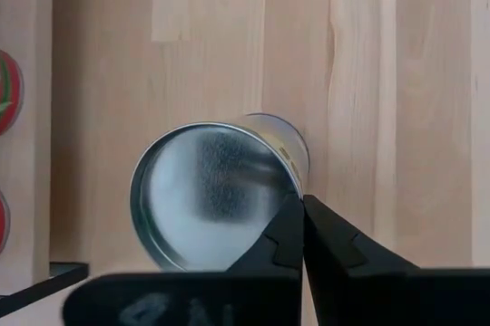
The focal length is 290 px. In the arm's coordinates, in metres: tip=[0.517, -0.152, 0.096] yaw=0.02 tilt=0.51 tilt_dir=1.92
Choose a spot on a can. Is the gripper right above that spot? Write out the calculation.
Can: at (4, 78)
Where the gripper would land: (315, 205)
Error right in the image ≈ -0.194 m
Error up in the image ≈ 0.080 m
Image right, in the arm's axes = (cos(yaw), sin(yaw)) = (cos(0.02), sin(0.02)) = (1.000, 0.020)
Image up, in the arm's axes = (-sin(yaw), cos(yaw)) = (-0.020, 1.000)
Move = error right * image right + error up * image up = -0.194 * (1.000, 0.020) + 0.080 * (-0.020, 1.000) = (-0.196, 0.076) m
New position = tip + move = (0.517, -0.152) + (-0.196, 0.076) = (0.321, -0.076) m
Distance to move = sqrt((-0.196)^2 + 0.076^2) = 0.210 m
Lined up (within 0.02 m)? 0.210 >= 0.02, so no
